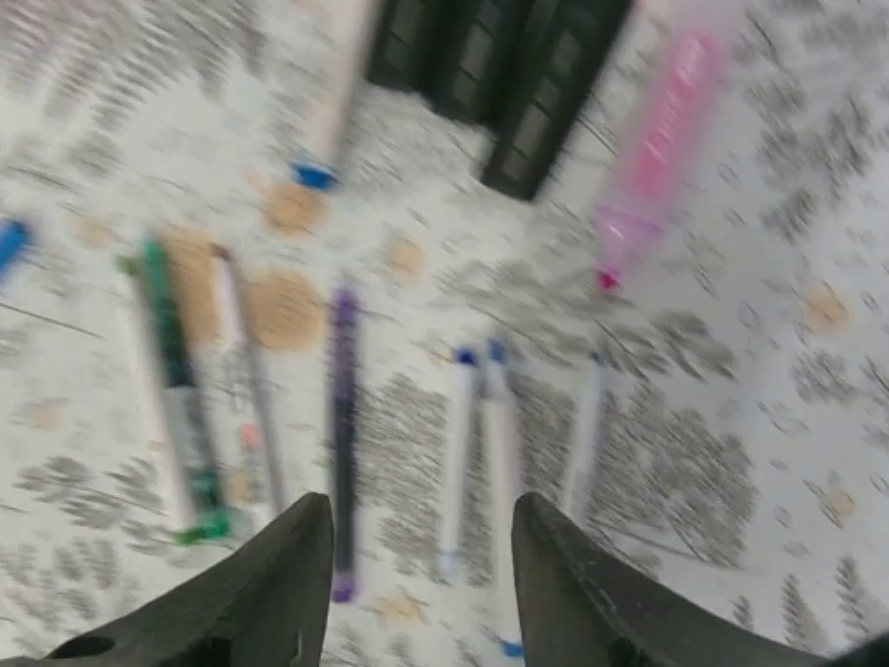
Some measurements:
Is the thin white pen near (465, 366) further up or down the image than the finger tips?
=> The thin white pen near (465, 366) is further up in the image.
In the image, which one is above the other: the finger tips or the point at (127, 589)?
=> The finger tips appear above the point at (127, 589) in the image.
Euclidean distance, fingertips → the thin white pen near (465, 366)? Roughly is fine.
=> 12 centimeters, roughly.
